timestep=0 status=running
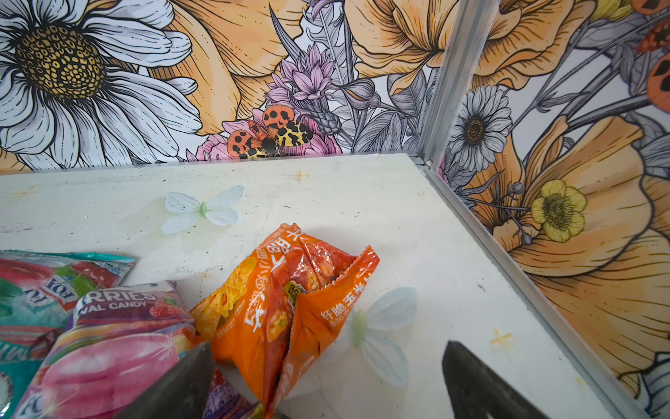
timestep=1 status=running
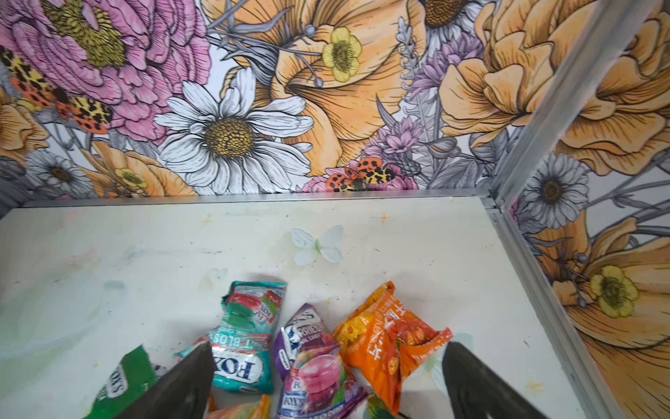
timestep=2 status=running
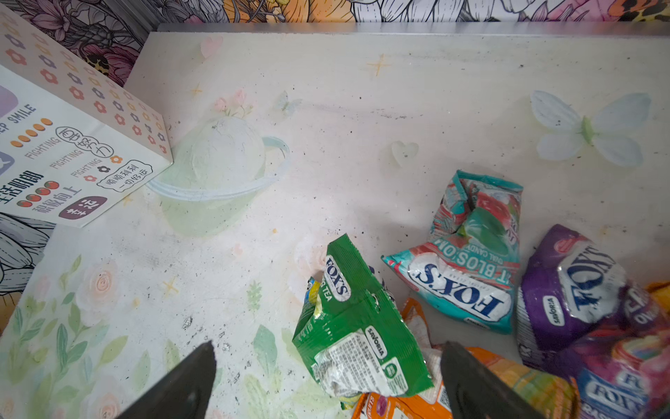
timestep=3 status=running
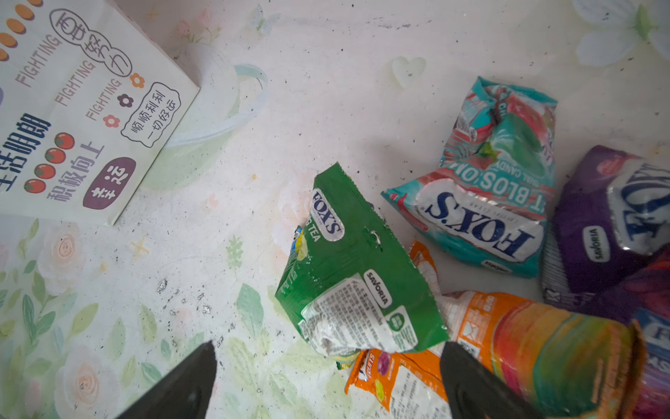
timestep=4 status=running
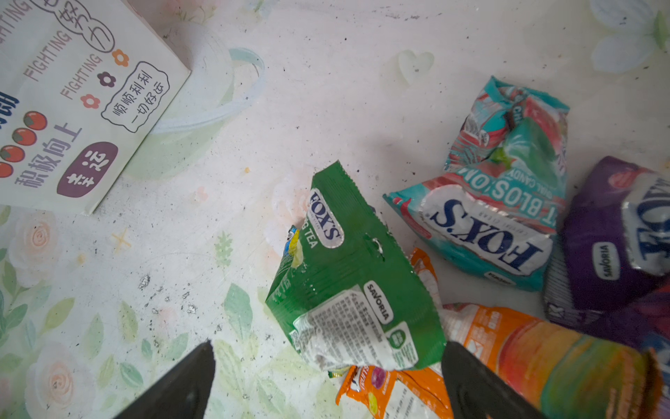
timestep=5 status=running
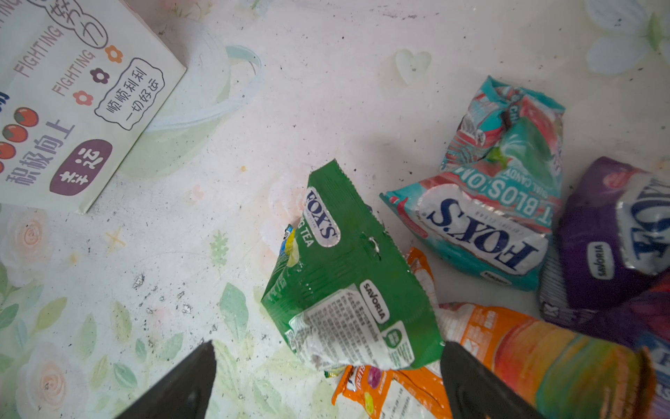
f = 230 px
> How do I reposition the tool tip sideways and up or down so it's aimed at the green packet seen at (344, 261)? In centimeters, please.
right 1.1cm, then up 1.0cm
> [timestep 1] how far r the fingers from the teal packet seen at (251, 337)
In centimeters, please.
24.6cm
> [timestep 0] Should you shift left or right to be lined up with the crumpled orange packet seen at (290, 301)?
left
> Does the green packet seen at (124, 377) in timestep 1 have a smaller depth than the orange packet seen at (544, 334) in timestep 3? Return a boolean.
false
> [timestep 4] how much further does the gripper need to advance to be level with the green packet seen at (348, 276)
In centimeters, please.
4.1cm
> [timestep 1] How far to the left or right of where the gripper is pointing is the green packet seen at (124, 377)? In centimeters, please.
left 22.6cm
